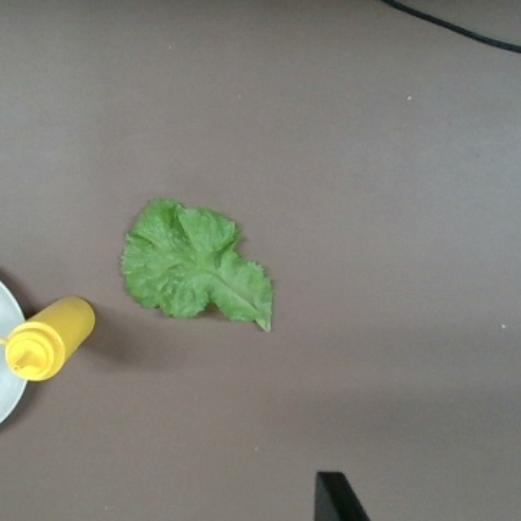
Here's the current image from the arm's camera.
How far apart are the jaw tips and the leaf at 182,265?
The straight-line distance between the gripper tips and the leaf at 182,265 is 0.395 metres.
